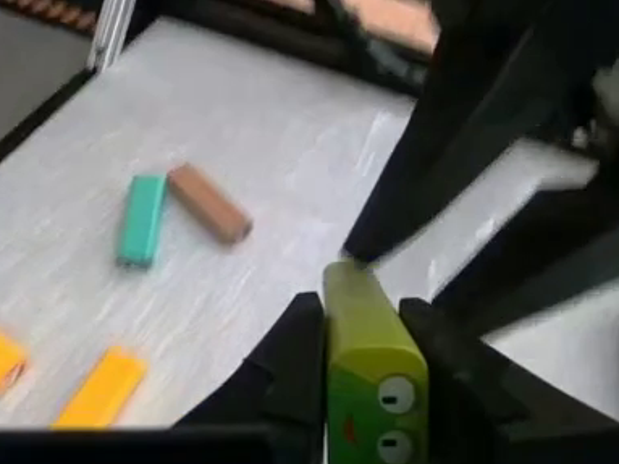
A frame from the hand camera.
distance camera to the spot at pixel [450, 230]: 16.9 inches
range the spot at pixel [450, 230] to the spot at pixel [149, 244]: 9.2 inches
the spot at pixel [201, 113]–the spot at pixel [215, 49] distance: 4.0 inches
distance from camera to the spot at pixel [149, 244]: 14.1 inches
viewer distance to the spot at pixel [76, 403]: 11.4 inches
